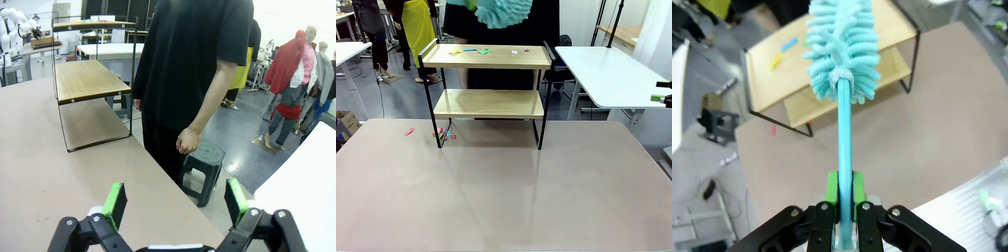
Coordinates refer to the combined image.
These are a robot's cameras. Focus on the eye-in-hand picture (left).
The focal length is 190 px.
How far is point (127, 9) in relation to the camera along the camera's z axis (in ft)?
20.19

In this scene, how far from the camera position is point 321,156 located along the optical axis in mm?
670

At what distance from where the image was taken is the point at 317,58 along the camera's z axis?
207.1 cm

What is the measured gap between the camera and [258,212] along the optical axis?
9.2 centimetres

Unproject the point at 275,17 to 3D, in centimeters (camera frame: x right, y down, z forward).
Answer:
(306.1, -326.9, 405.0)

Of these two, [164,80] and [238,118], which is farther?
[238,118]

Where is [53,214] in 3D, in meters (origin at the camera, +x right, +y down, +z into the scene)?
(-0.244, 0.177, 0.324)

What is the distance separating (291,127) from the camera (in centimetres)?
205.0

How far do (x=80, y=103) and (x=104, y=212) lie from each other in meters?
0.75

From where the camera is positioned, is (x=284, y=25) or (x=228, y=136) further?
(x=284, y=25)

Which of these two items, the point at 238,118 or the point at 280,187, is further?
the point at 238,118

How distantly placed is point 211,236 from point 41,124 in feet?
2.13

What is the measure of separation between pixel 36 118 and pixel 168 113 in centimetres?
52.2

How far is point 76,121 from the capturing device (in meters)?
0.63

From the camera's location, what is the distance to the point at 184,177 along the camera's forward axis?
155.8cm

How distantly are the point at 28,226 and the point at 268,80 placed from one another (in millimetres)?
2495

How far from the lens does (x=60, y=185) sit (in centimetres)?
39.1
